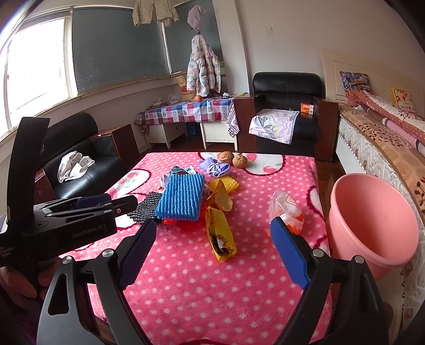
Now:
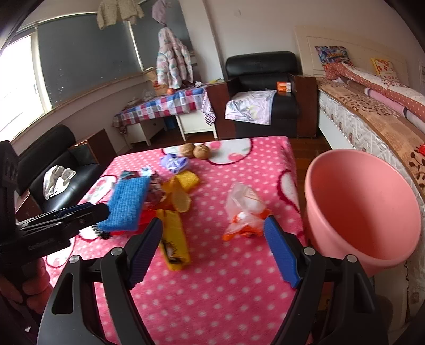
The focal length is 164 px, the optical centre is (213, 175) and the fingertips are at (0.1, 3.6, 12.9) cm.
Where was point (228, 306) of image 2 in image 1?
[269, 292]
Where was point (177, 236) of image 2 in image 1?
[225, 230]
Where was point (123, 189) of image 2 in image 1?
[177, 182]
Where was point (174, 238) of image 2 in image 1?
[224, 232]
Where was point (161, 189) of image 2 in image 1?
[209, 188]
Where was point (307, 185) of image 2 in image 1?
[332, 198]
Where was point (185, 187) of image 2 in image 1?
[227, 190]
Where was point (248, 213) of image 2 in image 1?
[289, 215]
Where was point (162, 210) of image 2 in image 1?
[210, 207]
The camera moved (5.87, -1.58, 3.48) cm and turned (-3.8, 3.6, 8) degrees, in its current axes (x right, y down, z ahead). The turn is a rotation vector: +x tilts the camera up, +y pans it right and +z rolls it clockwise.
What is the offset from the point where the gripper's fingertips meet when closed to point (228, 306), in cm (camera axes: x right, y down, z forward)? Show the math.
Match in image 1: (269, 292)
Lens distortion: too large to triangulate
Depth ≈ 12.7 cm
Right of the camera ≈ 1.6 cm
Down from the camera ≈ 13.5 cm
Offset = (right, down, depth) − fingertips = (1.6, 13.5, 12.7) − (0.1, 3.6, 12.9) = (1.5, 9.9, -0.2) cm
Between the fingers? no
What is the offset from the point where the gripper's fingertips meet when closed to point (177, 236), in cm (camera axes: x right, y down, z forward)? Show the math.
Match in image 1: (225, 230)
Lens distortion: too large to triangulate
Depth ≈ 19.3 cm
Right of the camera ≈ -4.5 cm
Down from the camera ≈ 7.8 cm
Offset = (right, down, depth) − fingertips = (-4.5, 7.8, 19.3) − (0.1, 3.6, 12.9) = (-4.6, 4.2, 6.4) cm
Between the fingers? no
